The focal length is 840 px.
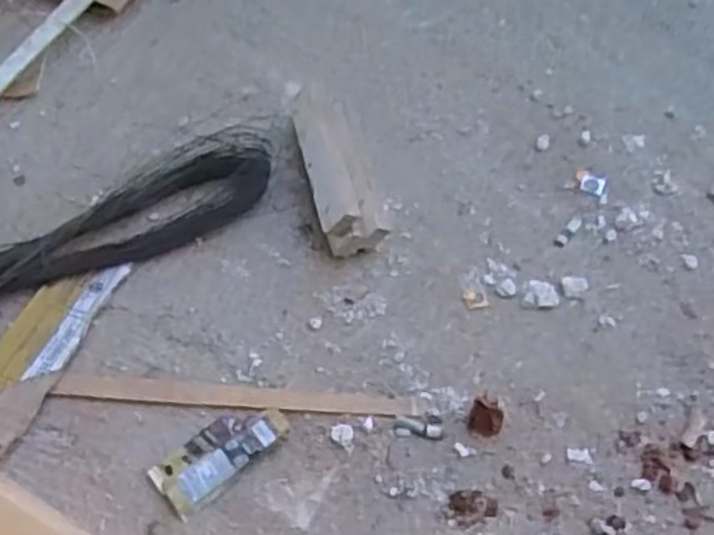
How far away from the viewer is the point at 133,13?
0.953 meters

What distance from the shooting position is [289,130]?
2.771 ft

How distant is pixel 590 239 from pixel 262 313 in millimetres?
319

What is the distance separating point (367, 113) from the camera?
88.9cm

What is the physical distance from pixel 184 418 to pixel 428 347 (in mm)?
224

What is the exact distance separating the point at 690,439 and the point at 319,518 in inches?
12.43

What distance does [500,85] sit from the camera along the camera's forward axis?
0.910m

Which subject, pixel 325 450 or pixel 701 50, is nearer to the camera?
pixel 325 450

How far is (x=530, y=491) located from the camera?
0.692 metres

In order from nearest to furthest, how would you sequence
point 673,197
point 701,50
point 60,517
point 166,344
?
point 60,517 → point 166,344 → point 673,197 → point 701,50

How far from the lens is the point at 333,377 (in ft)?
2.415

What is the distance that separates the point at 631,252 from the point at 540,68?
24.3cm

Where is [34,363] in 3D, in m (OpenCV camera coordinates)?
(-0.285, 0.085, 0.723)

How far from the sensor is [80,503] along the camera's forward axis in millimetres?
673

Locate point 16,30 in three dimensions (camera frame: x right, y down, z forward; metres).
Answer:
(-0.389, -0.271, 0.933)

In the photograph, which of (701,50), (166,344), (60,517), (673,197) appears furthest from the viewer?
(701,50)

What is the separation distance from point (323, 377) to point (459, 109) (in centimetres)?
33.7

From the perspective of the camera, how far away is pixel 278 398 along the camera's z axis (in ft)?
2.365

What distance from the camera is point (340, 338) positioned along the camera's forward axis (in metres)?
0.754

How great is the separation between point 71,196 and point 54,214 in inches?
1.01

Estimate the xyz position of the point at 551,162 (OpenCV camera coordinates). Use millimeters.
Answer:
(197, -107, 862)

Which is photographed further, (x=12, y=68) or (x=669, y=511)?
(x=12, y=68)

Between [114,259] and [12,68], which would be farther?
[12,68]
